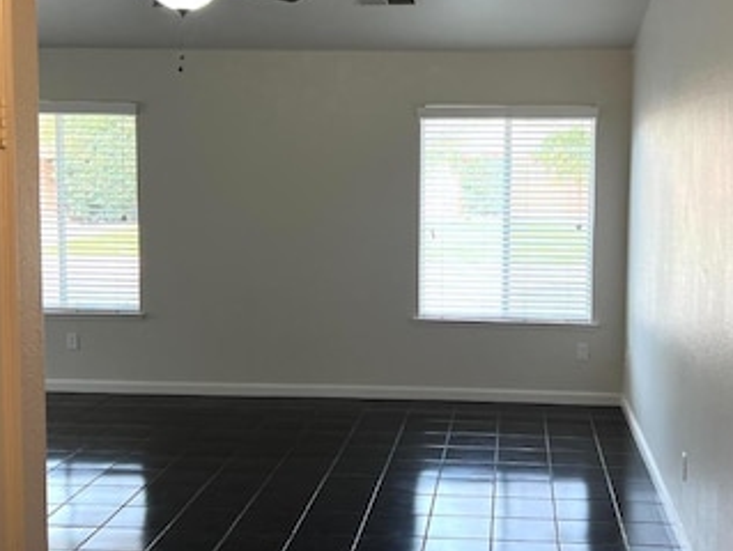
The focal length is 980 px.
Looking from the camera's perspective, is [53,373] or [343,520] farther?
[53,373]

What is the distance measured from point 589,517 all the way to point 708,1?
8.19 feet

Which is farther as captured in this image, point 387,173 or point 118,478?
point 387,173

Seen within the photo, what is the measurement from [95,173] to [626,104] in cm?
392

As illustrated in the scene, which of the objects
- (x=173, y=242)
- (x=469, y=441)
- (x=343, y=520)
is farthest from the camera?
(x=173, y=242)

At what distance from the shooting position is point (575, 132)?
686 cm

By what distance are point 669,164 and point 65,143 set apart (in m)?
4.55

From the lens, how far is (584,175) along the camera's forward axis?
22.5 ft

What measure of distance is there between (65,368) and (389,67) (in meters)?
3.36

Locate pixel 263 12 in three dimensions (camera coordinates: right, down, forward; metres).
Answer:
(-0.67, -1.72, 6.38)

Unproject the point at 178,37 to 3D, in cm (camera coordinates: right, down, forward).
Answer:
(-132, -168, 691)

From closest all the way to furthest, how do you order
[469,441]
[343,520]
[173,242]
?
1. [343,520]
2. [469,441]
3. [173,242]

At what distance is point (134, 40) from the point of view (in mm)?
7021

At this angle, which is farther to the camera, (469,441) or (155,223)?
(155,223)

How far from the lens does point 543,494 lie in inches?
202

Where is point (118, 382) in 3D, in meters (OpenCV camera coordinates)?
(-1.87, 0.80, 7.54)

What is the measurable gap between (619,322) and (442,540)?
297 cm

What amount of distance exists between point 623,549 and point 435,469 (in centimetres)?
144

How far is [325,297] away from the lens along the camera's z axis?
23.8ft

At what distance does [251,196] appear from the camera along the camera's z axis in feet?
23.7

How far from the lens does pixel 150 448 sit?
239 inches

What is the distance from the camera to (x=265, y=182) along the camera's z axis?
720cm

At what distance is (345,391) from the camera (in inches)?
288
